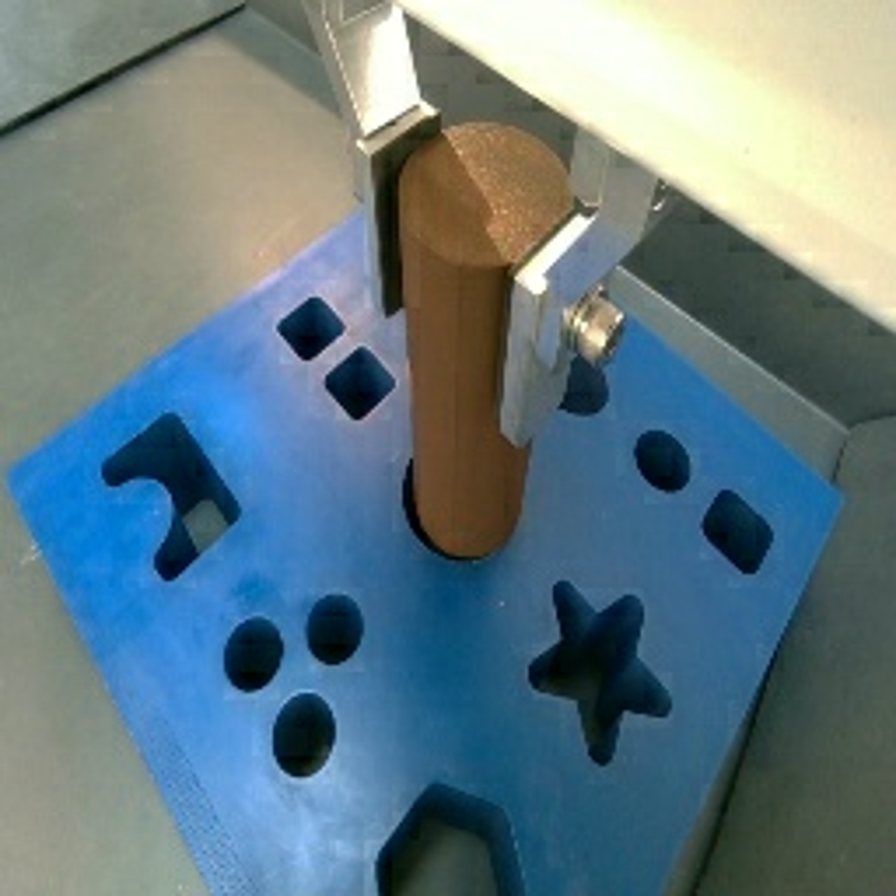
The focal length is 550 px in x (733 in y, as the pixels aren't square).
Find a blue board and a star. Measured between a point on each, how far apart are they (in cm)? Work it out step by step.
Blue board: at (302, 684), depth ≈ 17.2 cm
Star: at (596, 663), depth ≈ 21.8 cm
Gap in the image plane ≈ 10.6 cm
Depth gap = 21.8 - 17.2 = 4.6 cm
Total distance = √(gap in the image plane² + depth gap²) = √(10.6² + 4.6²) = 11.6 cm
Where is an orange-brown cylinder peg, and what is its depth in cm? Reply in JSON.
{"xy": [474, 201], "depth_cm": 11.9}
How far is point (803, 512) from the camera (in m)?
0.210
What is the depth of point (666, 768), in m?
0.167
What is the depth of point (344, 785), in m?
0.160
